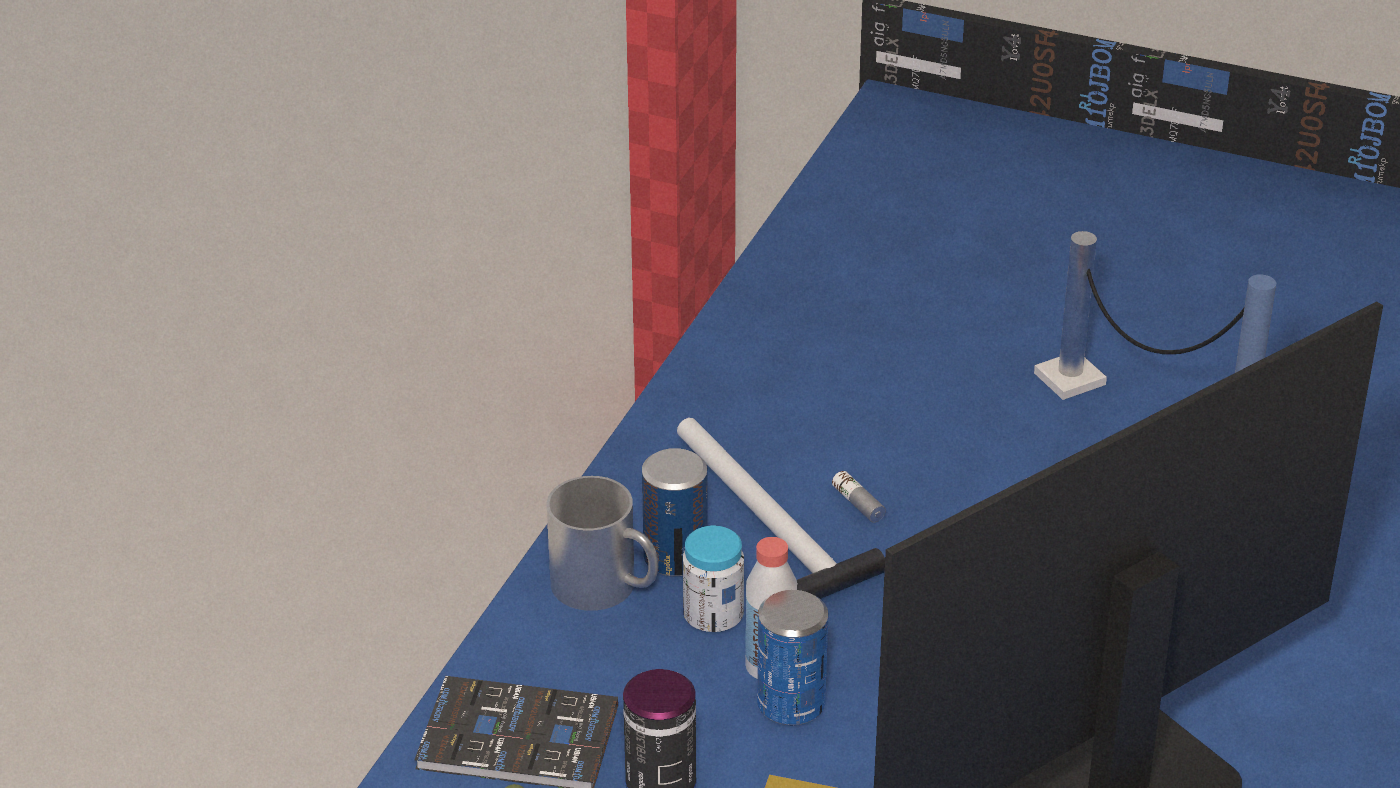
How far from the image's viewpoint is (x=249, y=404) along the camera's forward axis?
4322mm

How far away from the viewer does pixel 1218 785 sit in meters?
2.48

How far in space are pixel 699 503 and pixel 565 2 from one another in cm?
287.2

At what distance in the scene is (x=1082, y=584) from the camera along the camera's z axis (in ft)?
7.48

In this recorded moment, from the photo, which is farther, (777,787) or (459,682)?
(459,682)

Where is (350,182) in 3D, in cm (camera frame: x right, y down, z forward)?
(-63.8, -38.6, 485.5)

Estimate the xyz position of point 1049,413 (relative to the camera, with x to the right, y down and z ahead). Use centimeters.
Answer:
(38.7, 2.2, 294.5)

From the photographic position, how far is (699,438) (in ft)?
9.43

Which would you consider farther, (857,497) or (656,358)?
(656,358)

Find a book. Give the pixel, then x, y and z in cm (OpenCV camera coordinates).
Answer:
(517,733), at (-17.3, 32.3, 252.9)

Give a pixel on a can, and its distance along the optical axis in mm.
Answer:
(673, 504), 2666 mm

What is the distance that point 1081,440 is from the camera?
2907 millimetres

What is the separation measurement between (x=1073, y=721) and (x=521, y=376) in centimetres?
211.6

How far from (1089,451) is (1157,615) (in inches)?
8.58

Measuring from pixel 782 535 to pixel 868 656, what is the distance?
185mm

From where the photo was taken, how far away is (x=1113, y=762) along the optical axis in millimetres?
2411

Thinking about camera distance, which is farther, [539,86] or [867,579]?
[539,86]

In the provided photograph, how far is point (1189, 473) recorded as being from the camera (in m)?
2.30

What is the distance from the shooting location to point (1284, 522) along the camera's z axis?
2440 mm
